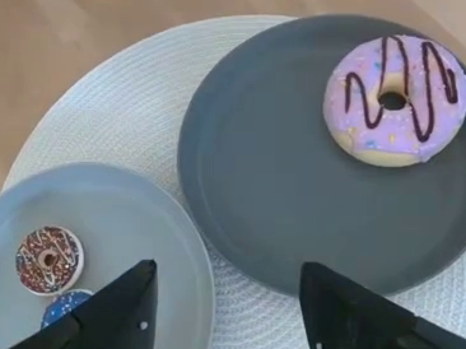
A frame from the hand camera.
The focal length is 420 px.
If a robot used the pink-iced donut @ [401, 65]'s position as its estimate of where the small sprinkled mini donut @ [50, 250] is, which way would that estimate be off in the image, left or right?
Right

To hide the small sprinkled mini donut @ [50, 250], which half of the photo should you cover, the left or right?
Left

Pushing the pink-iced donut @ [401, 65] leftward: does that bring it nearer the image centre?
Yes

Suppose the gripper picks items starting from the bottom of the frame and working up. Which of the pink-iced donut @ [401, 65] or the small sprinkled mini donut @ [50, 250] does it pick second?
The pink-iced donut

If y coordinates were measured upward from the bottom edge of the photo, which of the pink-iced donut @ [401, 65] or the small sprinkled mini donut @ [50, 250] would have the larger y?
The pink-iced donut

